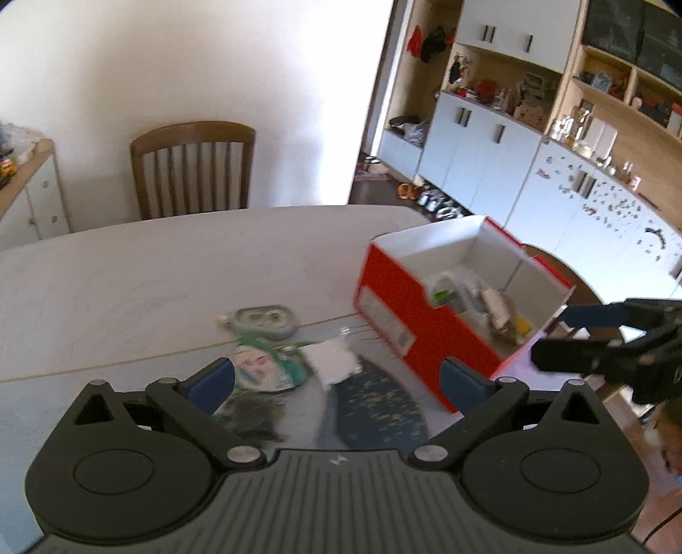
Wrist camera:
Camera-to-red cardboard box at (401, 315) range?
0.37m
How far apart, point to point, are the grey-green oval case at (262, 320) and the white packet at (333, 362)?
0.10m
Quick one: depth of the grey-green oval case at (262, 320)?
0.38m
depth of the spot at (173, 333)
0.35m
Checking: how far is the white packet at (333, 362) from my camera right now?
0.35m
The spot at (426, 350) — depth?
0.35m
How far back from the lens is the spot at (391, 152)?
2.90m
